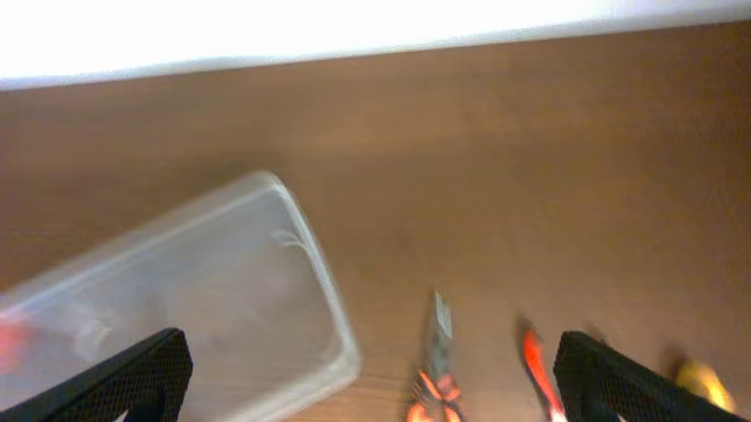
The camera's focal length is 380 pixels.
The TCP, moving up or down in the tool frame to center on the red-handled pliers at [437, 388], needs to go 9.2 inches down.
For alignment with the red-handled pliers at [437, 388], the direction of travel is right.
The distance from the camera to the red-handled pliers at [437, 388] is 14.1 inches.
